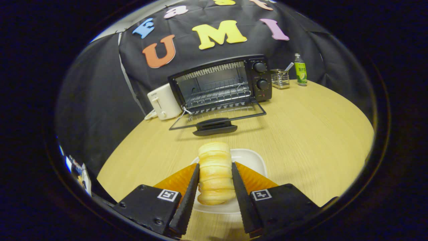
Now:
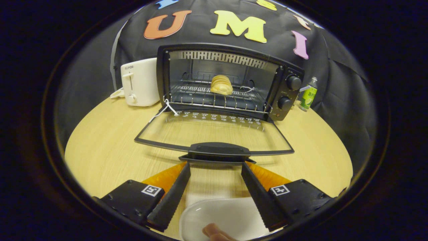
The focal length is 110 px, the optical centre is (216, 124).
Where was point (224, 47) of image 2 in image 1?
[202, 66]
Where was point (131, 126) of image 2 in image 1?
[166, 132]
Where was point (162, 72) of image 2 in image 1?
[176, 93]
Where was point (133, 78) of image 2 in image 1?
[159, 101]
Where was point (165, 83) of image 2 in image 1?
[181, 100]
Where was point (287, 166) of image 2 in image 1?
[273, 129]
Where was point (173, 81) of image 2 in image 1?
[186, 97]
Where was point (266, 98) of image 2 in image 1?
[248, 86]
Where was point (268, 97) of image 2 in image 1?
[248, 85]
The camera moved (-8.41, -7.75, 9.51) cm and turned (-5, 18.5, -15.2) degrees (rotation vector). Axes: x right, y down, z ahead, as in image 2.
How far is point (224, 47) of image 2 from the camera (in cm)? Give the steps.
Match in image 1: (202, 66)
Lens distortion: too large to triangulate
Depth ≈ 14.8 cm
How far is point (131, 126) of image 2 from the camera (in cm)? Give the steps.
Match in image 1: (166, 132)
Lens distortion: too large to triangulate
Depth ≈ 20.7 cm
